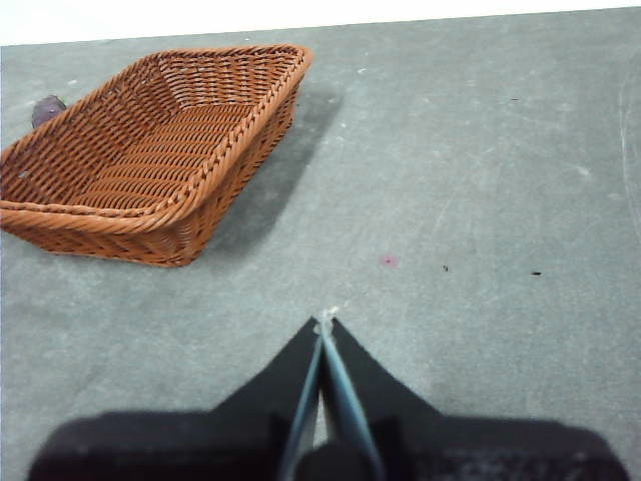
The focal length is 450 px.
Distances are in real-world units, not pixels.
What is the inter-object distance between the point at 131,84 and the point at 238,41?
0.962 ft

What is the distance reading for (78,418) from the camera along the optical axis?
0.760ft

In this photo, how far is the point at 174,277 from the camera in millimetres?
304

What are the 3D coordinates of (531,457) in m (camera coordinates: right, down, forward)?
(0.024, 0.025, 0.053)

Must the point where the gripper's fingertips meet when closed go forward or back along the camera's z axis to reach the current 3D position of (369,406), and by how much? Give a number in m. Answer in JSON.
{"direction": "back", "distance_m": 0.053}

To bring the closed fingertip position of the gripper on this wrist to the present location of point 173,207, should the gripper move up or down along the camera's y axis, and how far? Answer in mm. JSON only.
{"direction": "up", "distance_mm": 43}

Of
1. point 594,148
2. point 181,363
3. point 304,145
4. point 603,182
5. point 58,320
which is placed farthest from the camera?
point 304,145

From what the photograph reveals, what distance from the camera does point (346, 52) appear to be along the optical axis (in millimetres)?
600

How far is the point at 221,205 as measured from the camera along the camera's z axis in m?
0.324

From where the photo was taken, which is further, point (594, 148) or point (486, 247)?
point (594, 148)

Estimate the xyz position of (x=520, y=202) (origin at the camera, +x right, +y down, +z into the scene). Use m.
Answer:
(0.136, -0.026, 0.322)

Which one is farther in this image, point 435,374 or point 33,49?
point 33,49

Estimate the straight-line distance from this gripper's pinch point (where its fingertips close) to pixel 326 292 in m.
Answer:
0.144

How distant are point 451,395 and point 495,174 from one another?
0.194 meters

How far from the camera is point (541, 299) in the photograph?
257 mm

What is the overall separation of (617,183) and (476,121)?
135 millimetres

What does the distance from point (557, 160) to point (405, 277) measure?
173 mm

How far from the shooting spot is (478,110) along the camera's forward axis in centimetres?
43.2

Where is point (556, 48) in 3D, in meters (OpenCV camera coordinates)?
(0.261, -0.219, 0.520)

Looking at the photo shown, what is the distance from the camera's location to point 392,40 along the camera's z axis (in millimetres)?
612

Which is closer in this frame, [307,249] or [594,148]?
[307,249]

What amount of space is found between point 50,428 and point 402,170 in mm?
288

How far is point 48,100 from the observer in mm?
492

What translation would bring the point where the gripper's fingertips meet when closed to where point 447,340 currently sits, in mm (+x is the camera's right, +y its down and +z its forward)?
(64, 28, 109)

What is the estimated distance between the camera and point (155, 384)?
24.3 centimetres

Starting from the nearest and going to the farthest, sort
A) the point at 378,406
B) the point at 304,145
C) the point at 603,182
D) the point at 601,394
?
the point at 378,406 → the point at 601,394 → the point at 603,182 → the point at 304,145

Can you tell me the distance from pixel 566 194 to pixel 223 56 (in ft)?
1.130
